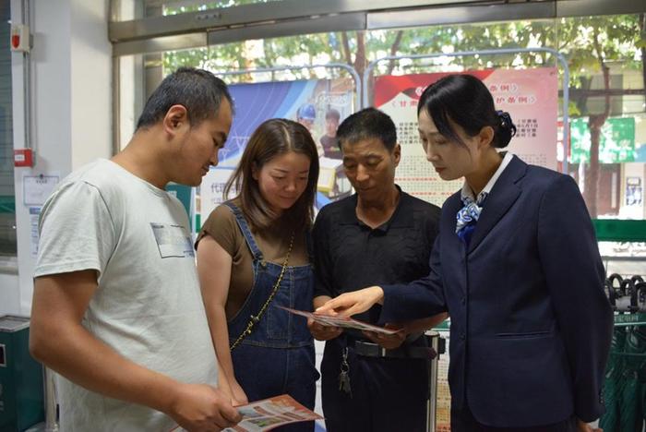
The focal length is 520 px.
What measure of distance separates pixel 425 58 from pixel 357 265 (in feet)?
5.99

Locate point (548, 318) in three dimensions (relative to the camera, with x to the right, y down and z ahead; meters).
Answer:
(0.56, 0.25, 1.28)

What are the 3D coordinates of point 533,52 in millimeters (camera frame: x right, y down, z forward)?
(1177, -914, 2887)

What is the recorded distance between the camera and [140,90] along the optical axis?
147 inches

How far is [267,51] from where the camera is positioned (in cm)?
336

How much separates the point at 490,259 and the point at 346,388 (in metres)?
0.64

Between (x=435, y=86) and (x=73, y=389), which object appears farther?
(x=435, y=86)

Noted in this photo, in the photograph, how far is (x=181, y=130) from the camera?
1141mm

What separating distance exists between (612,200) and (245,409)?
2.56 m

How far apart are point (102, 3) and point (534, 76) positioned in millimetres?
2804

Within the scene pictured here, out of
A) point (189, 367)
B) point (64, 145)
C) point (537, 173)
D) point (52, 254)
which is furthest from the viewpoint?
point (64, 145)

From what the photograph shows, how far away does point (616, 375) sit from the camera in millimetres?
2148

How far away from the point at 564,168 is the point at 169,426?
2.50 meters

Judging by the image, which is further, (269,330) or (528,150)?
(528,150)

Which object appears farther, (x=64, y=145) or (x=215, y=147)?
(x=64, y=145)

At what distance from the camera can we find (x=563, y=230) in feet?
4.04

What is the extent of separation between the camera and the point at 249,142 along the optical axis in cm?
171

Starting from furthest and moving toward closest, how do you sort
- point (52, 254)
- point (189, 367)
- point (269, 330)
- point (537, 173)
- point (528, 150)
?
point (528, 150) > point (269, 330) > point (537, 173) > point (189, 367) > point (52, 254)

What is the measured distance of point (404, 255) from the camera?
1.66 meters

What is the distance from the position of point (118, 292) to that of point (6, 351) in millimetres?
2352

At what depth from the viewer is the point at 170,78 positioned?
3.93 ft

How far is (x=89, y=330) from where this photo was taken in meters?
1.01

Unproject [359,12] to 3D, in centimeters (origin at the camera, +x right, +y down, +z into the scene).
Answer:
(21, -118, 301)
